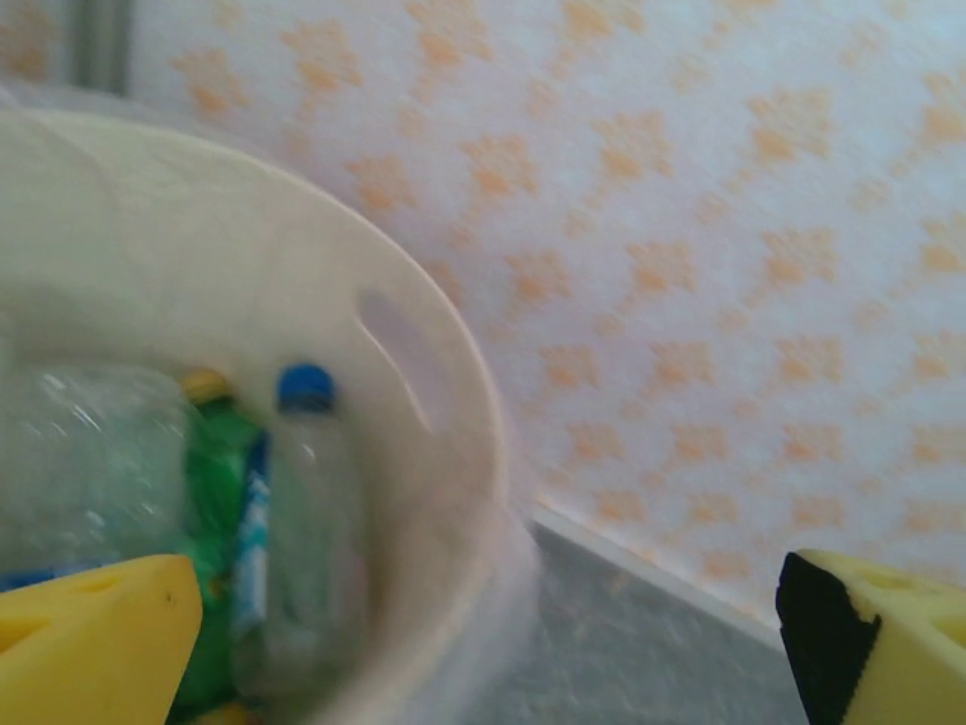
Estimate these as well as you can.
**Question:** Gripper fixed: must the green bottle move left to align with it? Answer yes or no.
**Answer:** no

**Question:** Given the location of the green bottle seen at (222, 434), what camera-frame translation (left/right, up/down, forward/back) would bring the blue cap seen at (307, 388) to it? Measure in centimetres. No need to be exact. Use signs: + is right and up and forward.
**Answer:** [-5, -3, +1]

